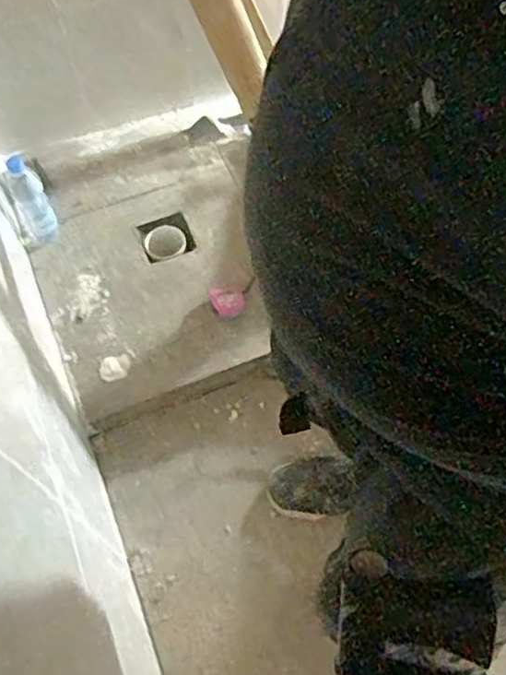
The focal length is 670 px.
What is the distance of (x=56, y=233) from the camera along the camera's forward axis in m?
1.47

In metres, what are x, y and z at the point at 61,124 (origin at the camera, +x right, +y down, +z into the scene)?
(-0.441, -0.490, 1.540)

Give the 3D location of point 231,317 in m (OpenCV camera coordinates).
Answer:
(-0.044, -0.041, 1.388)

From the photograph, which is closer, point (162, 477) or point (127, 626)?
point (127, 626)

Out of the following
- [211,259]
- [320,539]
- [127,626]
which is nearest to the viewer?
[127,626]

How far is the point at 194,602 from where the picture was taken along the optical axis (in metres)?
1.23

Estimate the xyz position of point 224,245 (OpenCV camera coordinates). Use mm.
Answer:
(-64, -205, 1496)

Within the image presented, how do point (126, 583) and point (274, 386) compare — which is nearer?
point (126, 583)

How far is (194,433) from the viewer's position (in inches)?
54.35

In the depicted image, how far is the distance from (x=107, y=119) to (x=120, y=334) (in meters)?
0.57

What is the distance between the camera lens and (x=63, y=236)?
4.865 feet

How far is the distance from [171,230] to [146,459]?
503 millimetres

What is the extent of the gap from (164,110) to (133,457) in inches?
34.10

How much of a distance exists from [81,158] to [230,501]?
872 mm

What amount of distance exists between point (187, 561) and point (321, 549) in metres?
0.26

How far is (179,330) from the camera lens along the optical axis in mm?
1390

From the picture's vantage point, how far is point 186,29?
1564 millimetres

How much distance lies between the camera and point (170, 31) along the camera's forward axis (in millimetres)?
1530

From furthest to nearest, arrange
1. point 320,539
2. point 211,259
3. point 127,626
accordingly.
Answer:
point 211,259, point 320,539, point 127,626

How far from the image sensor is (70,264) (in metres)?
1.45

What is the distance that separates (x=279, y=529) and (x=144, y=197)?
79.5 centimetres

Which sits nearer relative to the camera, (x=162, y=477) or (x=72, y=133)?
(x=162, y=477)

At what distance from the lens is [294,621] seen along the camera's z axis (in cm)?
124.3
